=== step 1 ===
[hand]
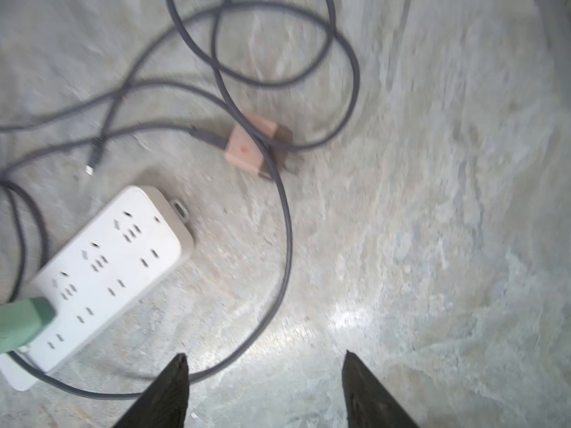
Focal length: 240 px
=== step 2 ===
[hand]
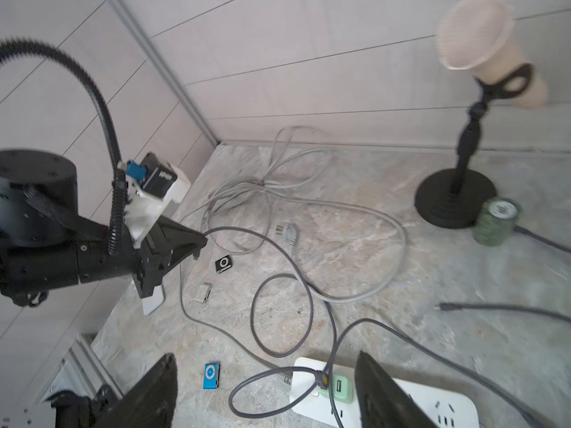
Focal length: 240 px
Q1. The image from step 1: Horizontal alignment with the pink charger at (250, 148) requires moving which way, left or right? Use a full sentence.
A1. Relative to the gripper, the pink charger at (250, 148) is on the left.

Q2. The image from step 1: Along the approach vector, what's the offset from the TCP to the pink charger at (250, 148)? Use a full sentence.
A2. The gripper's remaining advance to be level with the pink charger at (250, 148) is 137 millimeters.

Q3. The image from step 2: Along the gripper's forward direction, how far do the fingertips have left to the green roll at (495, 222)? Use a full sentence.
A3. The green roll at (495, 222) lies ahead of the gripper tips, along the gripper axis, by 242 millimeters.

